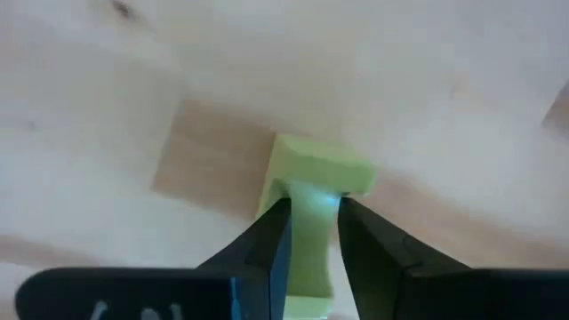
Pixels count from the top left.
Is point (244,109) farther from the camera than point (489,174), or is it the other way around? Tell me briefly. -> Point (489,174) is further.
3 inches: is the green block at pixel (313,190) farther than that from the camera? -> yes
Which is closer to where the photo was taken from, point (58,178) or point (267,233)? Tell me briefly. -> Looks like point (267,233).
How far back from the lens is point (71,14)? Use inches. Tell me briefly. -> 3.6 inches from the camera.
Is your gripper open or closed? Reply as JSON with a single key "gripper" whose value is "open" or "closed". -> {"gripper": "open"}
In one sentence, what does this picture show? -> A blurry close-up shows a pale green block between the dark fingers of a gripper, over a whitish and light brown surface.
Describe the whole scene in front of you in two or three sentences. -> A light green block sits between two dark gripper fingers that reach in from the bottom of the view. Beneath it is a pale, whitish surface with light brown patches. The image is rather blurry, and there is a small dark spot near the top left.
